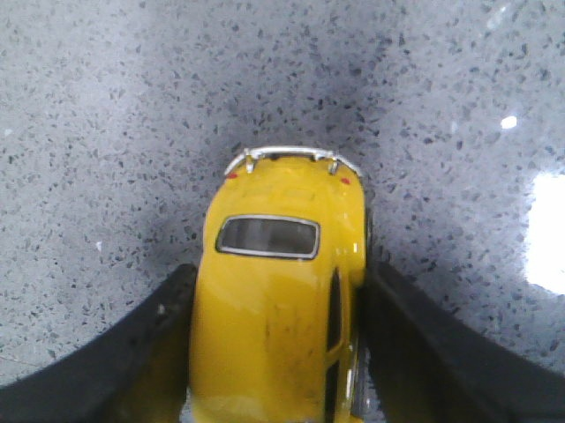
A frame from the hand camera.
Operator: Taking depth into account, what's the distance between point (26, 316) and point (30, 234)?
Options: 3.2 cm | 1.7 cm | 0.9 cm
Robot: 3.2 cm
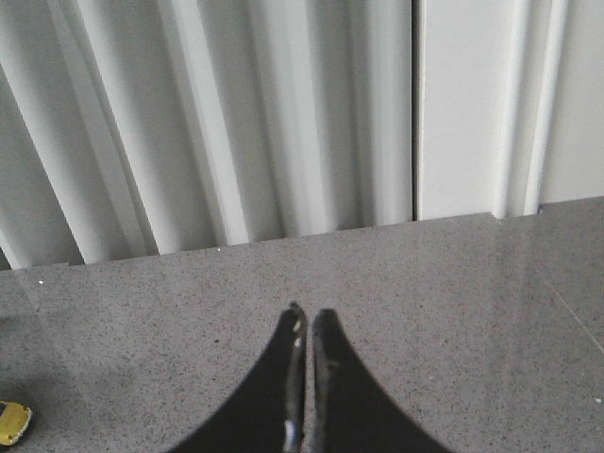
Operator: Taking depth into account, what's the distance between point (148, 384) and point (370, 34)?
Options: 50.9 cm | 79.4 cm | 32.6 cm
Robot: 50.9 cm
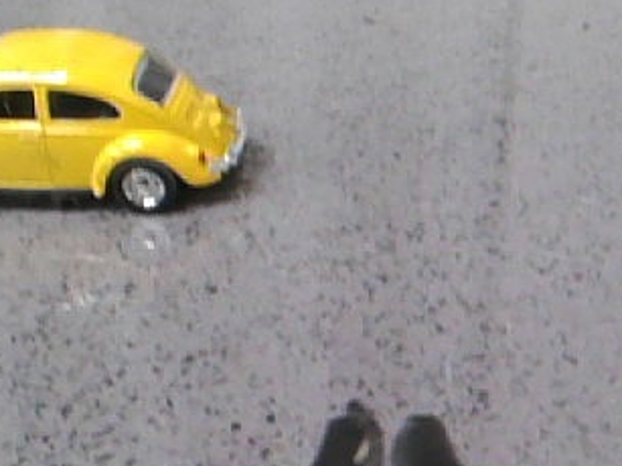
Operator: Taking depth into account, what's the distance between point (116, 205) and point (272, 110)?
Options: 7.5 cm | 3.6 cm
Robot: 7.5 cm
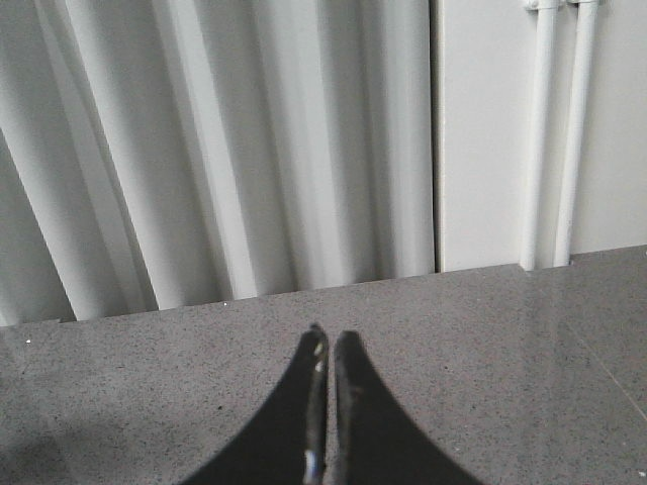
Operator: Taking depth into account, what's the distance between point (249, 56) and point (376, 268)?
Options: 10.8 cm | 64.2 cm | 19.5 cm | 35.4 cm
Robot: 35.4 cm
